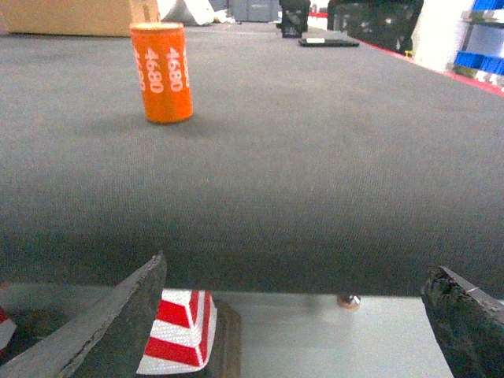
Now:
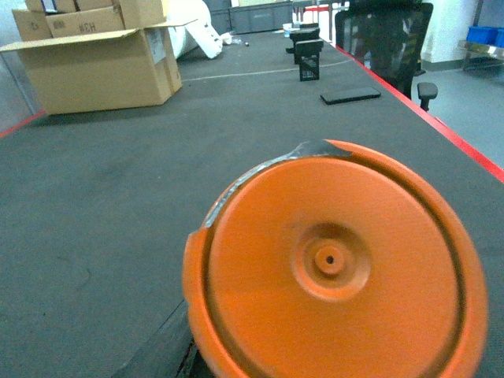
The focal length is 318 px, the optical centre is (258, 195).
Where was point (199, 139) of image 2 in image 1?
hidden
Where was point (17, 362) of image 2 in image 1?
out of view
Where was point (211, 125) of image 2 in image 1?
hidden
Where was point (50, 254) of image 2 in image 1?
out of view
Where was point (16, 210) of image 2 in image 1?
out of view
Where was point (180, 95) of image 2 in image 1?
hidden
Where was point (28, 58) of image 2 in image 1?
out of view
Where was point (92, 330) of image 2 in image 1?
out of view
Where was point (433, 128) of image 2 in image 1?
[405, 61]
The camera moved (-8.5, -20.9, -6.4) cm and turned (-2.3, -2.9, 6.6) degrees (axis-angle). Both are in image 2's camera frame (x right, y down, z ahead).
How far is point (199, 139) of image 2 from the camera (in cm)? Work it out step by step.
In image 1: hidden, so can't triangulate
Estimated depth ≈ 83.1 cm
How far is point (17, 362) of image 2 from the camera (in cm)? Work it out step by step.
In image 1: out of view, so can't triangulate
Estimated depth ≈ 34.5 cm
